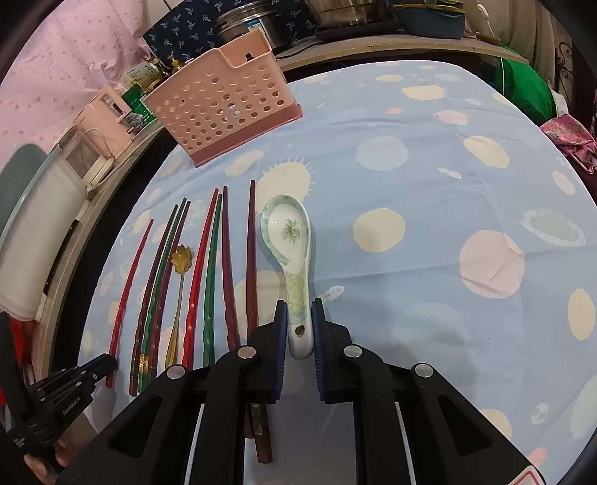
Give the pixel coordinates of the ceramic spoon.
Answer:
[289,239]

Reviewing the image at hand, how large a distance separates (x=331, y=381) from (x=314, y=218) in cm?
12.9

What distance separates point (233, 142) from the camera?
0.971 feet

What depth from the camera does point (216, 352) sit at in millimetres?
144

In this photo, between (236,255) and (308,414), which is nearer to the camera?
(308,414)

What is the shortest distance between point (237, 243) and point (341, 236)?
0.090 metres

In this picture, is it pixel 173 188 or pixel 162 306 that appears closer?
pixel 162 306

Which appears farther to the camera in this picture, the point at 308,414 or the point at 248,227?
the point at 248,227

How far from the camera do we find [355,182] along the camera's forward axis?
17.5 cm

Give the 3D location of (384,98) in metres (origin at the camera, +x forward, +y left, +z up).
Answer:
(0.238, -0.109, 0.197)

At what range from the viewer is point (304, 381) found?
11.5 centimetres

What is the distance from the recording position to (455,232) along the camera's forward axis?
0.402 ft

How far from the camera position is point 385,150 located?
18.2 centimetres

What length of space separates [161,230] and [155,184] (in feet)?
0.593

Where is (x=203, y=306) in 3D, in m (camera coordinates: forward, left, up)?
(0.171, 0.078, -0.045)

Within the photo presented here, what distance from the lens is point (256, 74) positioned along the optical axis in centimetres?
21.9

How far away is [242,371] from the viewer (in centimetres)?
6.1

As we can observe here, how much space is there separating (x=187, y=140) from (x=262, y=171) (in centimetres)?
15.9
